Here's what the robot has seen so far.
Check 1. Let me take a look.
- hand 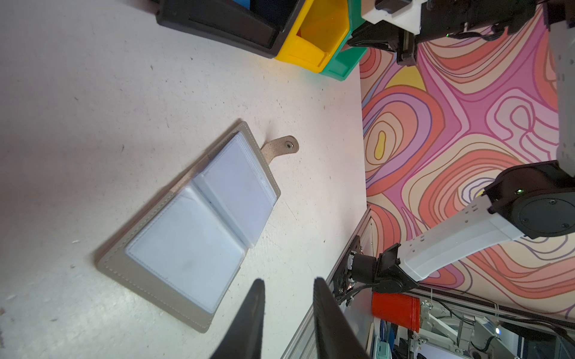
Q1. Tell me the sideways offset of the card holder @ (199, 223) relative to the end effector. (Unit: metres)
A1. 0.074 metres to the left

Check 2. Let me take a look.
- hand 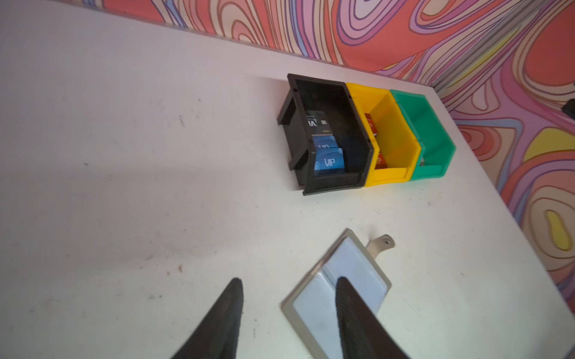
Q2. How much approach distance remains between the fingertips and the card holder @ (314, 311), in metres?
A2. 0.099 metres

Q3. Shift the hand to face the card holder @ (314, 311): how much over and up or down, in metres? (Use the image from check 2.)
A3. 0.034 metres to the right; 0.176 metres down

